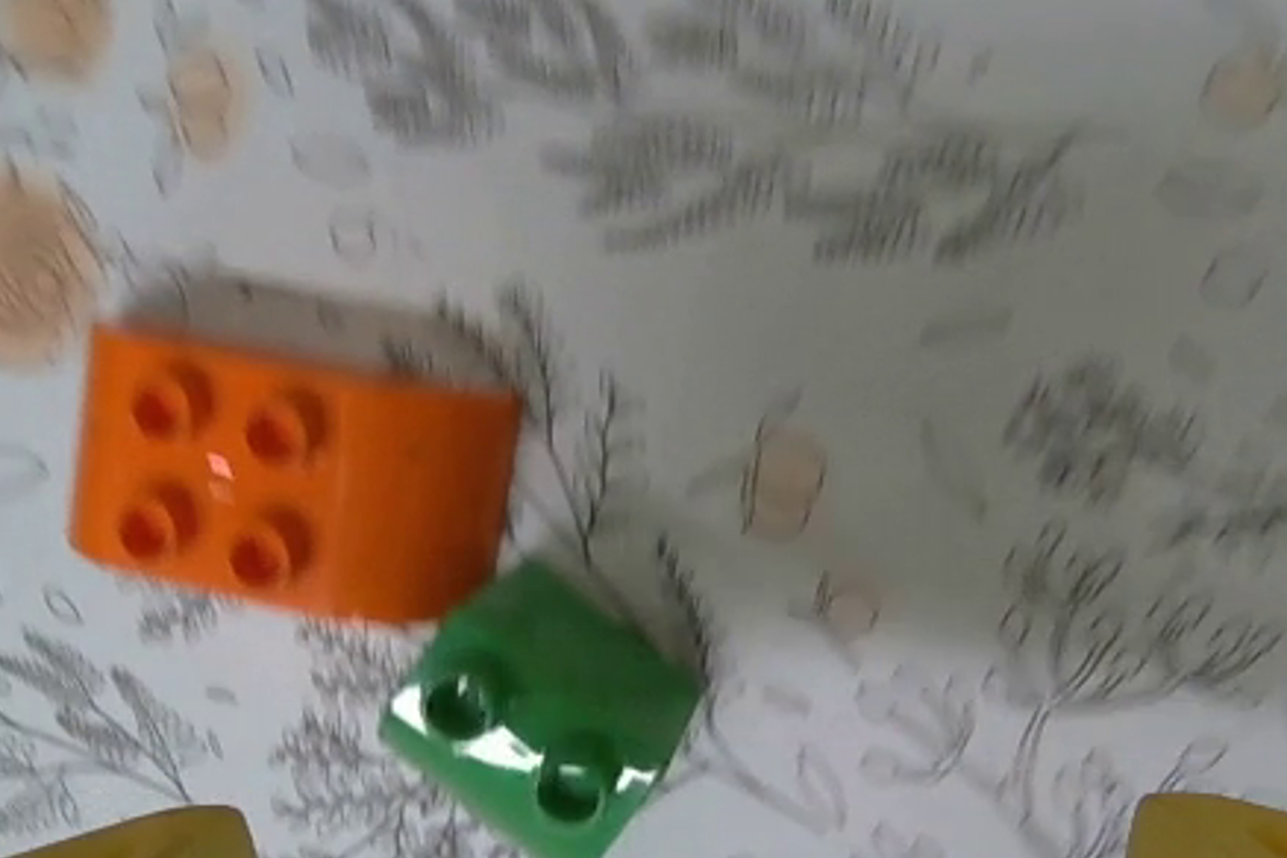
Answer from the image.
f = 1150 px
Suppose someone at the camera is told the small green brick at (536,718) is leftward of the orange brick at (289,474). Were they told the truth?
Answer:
No
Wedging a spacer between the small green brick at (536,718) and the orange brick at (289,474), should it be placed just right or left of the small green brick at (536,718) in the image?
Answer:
Left
